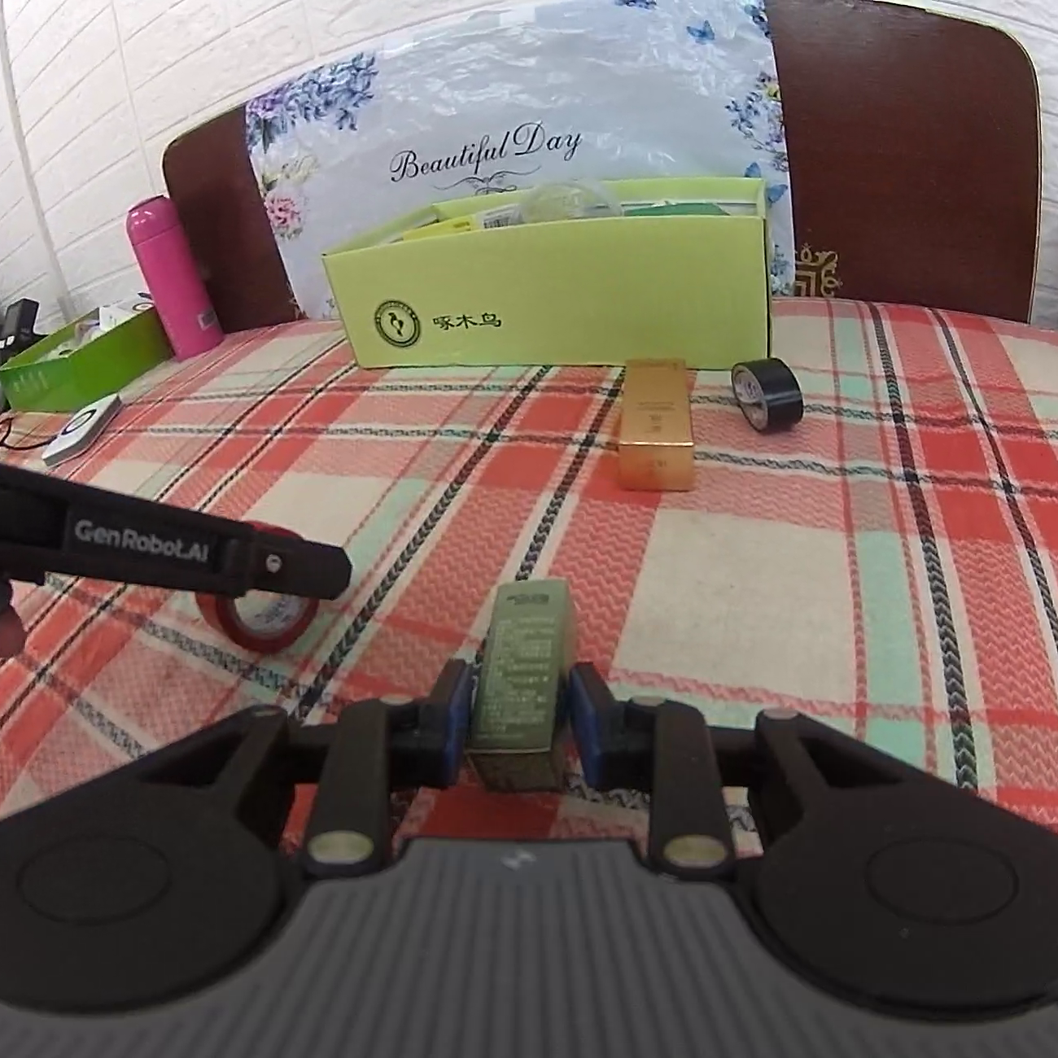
If x increases rightward in the image, is the image x of the red tape roll at (x=264, y=622) minus the image x of the black tape roll at (x=766, y=387) negative or positive?
Answer:
negative
If the aim is to nudge the black tape roll at (x=766, y=387) so it ends up nearer the red tape roll at (x=264, y=622), should the gripper contact the black tape roll at (x=766, y=387) on its left or right side from the camera's perspective?
Answer:
right
